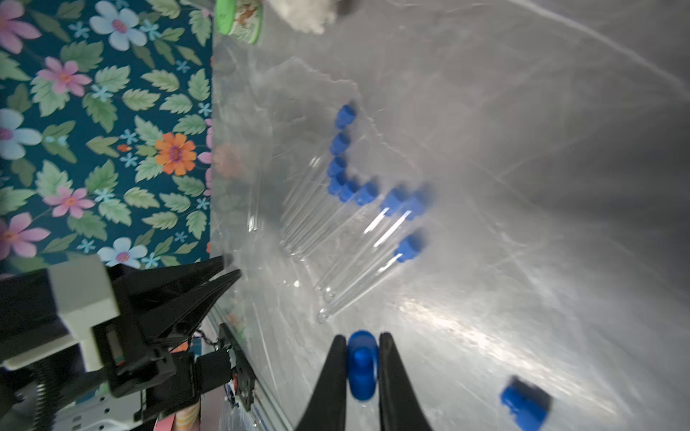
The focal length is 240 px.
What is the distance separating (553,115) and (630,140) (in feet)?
0.11

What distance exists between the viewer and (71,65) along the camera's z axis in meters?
0.51

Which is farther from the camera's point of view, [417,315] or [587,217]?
[417,315]

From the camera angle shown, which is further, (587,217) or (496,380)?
(496,380)

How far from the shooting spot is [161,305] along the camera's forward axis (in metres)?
0.21

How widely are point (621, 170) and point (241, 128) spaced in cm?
51.9

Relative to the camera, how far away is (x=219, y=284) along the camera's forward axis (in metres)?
0.23

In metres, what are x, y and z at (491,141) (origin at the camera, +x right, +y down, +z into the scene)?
(0.084, -0.040, 0.151)

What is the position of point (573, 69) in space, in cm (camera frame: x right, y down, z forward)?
(11.0, -6.7, 12.3)

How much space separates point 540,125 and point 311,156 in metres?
0.23

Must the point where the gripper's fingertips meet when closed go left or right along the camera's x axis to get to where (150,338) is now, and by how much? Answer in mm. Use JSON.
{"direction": "left", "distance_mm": 166}

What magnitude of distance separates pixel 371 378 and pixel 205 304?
8.19 inches

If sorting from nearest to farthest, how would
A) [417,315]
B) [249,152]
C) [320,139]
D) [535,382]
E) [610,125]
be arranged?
[610,125] → [535,382] → [417,315] → [320,139] → [249,152]

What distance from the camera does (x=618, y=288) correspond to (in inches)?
4.39

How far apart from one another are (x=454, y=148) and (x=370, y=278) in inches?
4.99

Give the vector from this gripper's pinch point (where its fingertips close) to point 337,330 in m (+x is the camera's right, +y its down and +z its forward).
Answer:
(-0.020, 0.071, 0.167)

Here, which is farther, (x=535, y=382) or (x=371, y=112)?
(x=371, y=112)

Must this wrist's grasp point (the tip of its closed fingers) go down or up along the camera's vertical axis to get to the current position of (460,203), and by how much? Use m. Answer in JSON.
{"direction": "up", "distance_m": 0.055}

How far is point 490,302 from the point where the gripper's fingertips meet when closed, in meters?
0.10

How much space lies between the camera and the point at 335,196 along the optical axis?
0.26m

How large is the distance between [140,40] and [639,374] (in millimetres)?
904

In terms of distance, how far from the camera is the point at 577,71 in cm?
12.2

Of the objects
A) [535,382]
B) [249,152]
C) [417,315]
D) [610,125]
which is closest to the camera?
[610,125]

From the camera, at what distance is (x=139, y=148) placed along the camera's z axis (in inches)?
23.54

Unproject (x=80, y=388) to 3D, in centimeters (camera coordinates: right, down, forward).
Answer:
(-20.3, 12.2, 17.8)

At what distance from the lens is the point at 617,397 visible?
11.2 centimetres

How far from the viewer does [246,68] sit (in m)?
0.46
